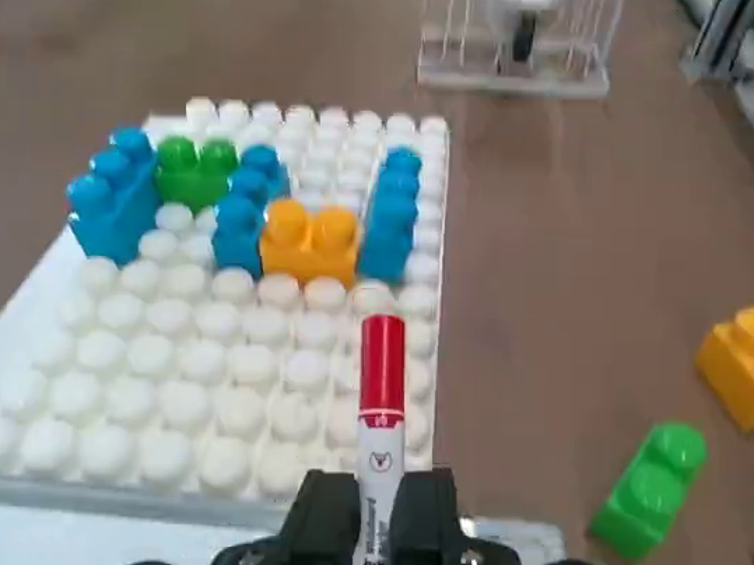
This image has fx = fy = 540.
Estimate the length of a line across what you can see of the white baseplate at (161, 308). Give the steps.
Actual size ~ 29.9 cm
Opposite edges: (9, 300), (438, 323)
Apparent size = sqrt((438 - 9)**2 + (323 - 300)**2) = 430 px
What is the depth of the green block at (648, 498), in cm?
29.5
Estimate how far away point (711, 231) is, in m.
0.489
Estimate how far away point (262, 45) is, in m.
0.672
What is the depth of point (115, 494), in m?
0.275
